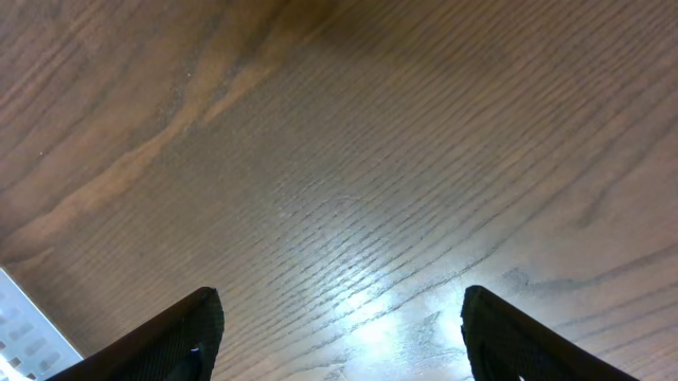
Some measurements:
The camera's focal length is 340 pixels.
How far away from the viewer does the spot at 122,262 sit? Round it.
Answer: About 23 centimetres.
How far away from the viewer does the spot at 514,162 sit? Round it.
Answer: About 19 centimetres.
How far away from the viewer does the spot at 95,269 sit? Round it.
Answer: About 23 centimetres.
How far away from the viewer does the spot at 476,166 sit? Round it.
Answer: About 20 centimetres.
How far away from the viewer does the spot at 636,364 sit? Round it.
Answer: About 22 centimetres.
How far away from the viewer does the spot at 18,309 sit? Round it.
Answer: About 24 centimetres.
